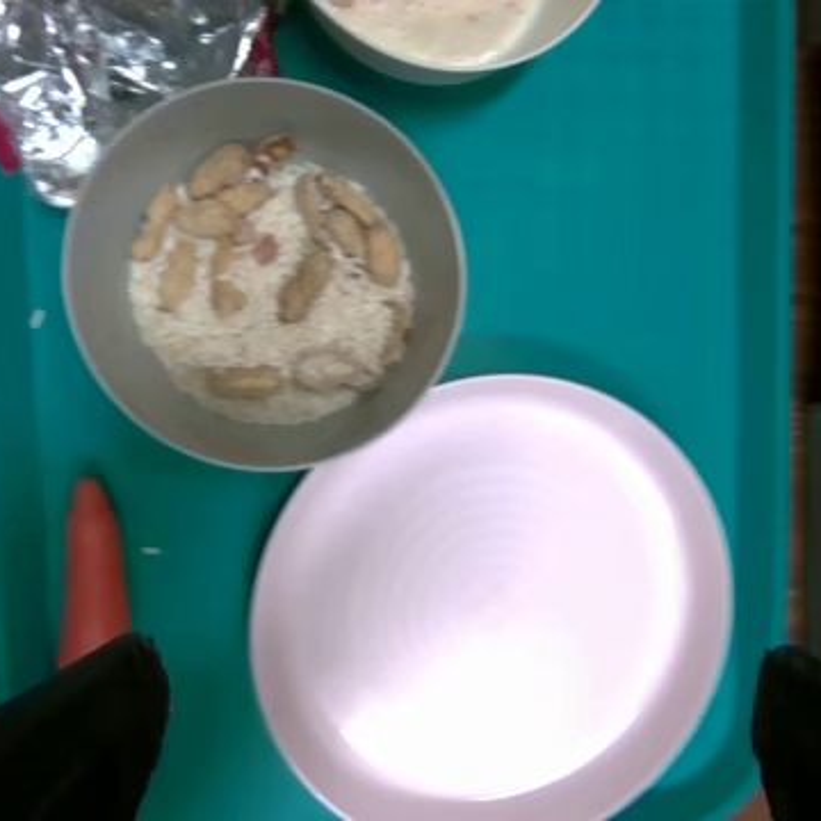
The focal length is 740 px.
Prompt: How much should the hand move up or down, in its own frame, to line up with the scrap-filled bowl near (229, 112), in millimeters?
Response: Move the gripper 55 millimeters up.

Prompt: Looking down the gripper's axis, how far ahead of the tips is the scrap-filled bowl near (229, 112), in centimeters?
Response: Close to 17.7 centimeters.

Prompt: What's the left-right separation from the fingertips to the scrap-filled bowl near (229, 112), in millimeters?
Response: 72 millimeters left, approximately.

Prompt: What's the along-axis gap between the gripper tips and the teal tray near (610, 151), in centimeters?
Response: Still 24.0 centimeters.

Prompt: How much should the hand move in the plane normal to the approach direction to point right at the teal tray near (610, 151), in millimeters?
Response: Go 59 millimeters right and 36 millimeters up.

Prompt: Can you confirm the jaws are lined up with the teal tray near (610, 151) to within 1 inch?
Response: no

